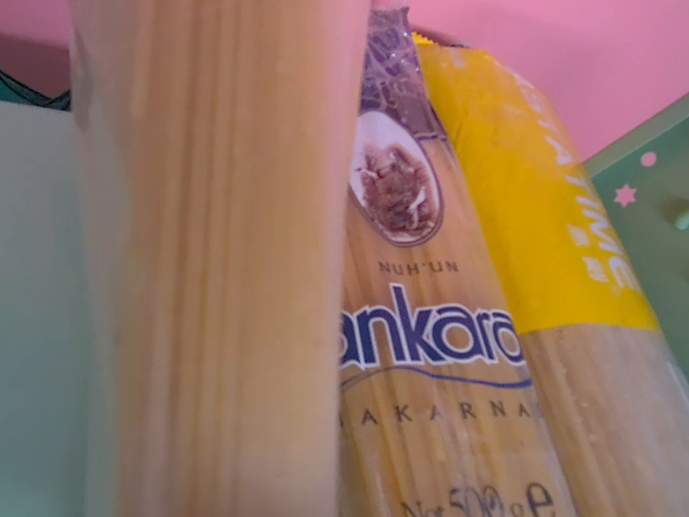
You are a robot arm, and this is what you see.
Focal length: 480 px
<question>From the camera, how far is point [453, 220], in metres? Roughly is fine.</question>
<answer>0.19 m.</answer>
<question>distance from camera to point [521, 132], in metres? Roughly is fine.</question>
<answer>0.23 m.</answer>
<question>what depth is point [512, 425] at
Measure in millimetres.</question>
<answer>160 mm.</answer>
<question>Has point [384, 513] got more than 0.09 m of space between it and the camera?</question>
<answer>Yes.</answer>
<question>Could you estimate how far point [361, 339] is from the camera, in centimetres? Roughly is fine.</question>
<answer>15 cm.</answer>
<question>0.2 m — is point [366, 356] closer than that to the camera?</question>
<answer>Yes.</answer>
